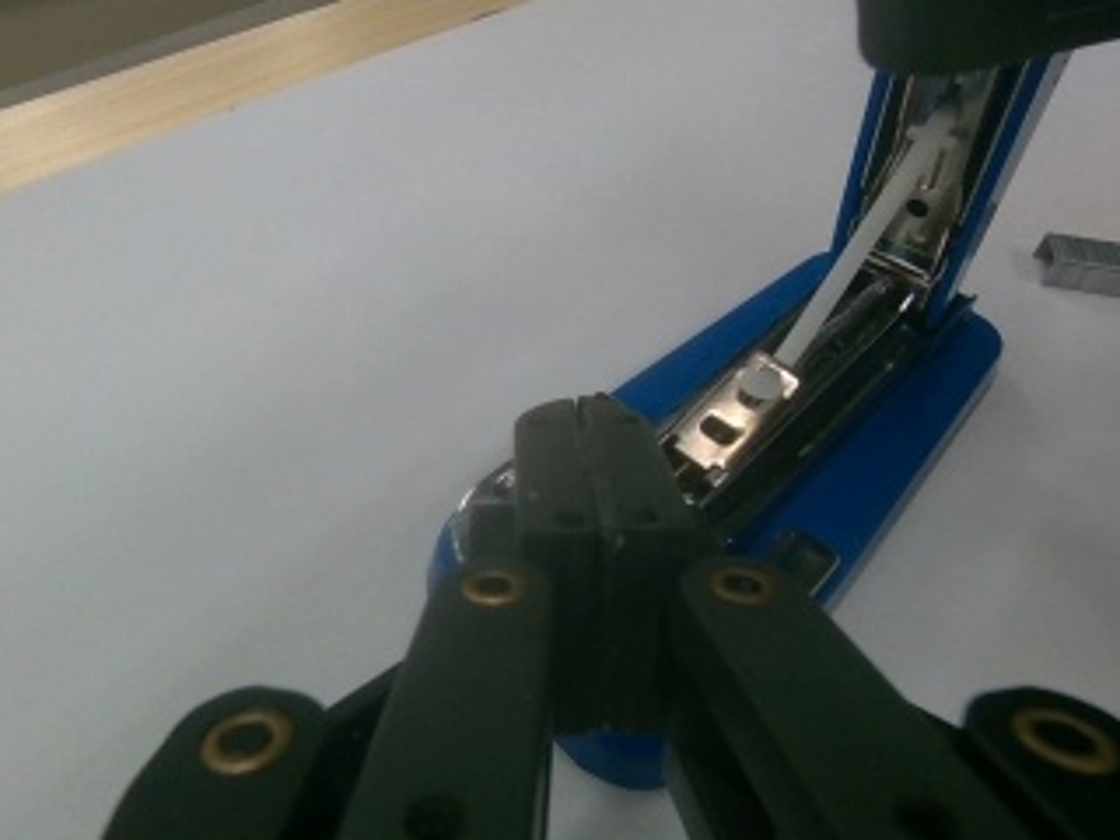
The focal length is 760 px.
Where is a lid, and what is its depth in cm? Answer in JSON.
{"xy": [967, 159], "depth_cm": 13.0}
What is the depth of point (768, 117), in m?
0.25
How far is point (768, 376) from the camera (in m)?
0.11
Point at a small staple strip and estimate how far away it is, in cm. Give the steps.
Pixel: (1097, 264)
Edges: (1091, 293), (1099, 238)
Size in the image = √((1099 − 1091)² + (293 − 238)²) = 56 px
True size ≈ 1.5 cm
Depth = focal length × true size / size in the image = 760 × 1.5 / 56 = 20.4 cm
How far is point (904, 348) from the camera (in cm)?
14.9
